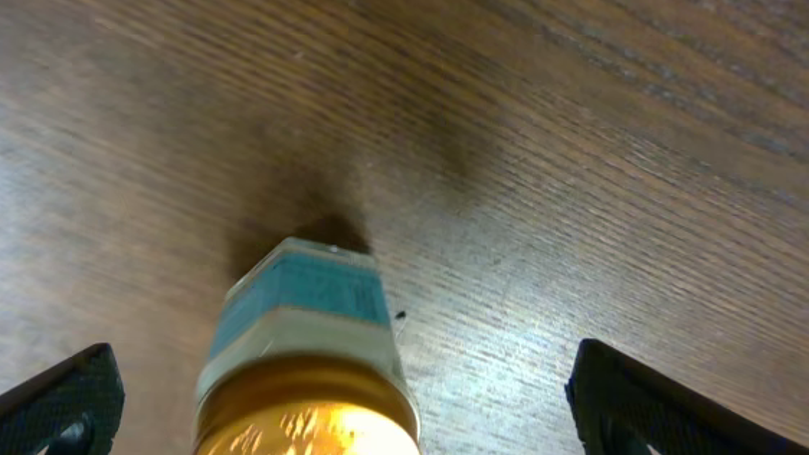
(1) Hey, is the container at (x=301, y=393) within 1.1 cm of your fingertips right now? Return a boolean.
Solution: false
